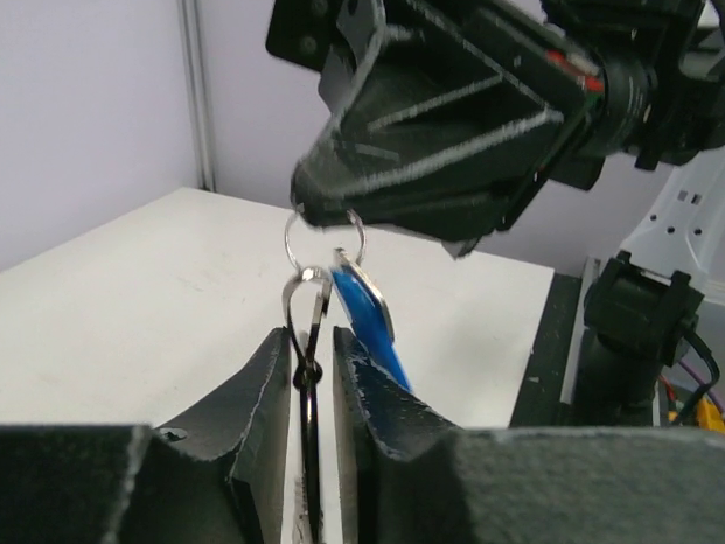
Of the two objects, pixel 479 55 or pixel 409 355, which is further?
pixel 409 355

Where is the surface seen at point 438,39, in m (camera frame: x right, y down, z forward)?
(0.026, -0.080, 0.175)

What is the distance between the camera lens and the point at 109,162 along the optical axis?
0.805 metres

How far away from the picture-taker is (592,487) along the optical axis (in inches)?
1.27

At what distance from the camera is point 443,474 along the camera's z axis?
35 mm

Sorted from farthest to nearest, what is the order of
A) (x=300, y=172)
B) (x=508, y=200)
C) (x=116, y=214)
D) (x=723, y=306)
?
(x=116, y=214), (x=723, y=306), (x=508, y=200), (x=300, y=172)

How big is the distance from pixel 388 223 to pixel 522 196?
0.197 ft

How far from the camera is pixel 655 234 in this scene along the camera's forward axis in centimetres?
44.6

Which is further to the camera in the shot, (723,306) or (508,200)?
(723,306)

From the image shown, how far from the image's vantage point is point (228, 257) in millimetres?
753

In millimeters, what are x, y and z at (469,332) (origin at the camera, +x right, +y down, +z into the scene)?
(126, 71, 614)

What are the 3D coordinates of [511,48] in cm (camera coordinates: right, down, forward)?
(4.6, -7.0, 16.3)

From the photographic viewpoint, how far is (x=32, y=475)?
0.030 meters

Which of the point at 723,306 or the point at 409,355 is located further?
the point at 723,306

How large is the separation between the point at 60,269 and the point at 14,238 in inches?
3.10

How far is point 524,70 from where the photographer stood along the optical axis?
16.0 cm

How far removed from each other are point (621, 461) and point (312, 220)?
9.9 cm

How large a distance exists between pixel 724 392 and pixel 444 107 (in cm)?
55.9

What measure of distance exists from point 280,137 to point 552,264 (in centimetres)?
51.3

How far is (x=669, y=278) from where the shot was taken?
44.9cm

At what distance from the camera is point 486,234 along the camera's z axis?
0.180m

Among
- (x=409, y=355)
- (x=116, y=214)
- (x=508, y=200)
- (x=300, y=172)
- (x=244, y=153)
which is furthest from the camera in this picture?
(x=244, y=153)

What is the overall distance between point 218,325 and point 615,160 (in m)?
0.578
